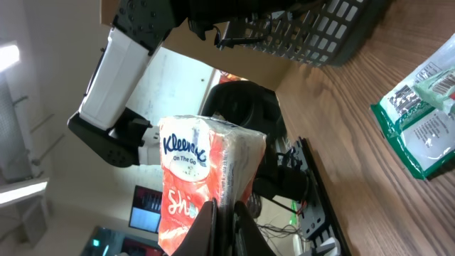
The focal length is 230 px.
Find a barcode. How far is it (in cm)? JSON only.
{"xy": [405, 99], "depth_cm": 31.5}
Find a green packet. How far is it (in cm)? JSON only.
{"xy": [416, 125], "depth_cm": 29.5}
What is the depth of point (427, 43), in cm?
33.1
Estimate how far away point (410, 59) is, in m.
0.349
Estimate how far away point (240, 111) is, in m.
1.651
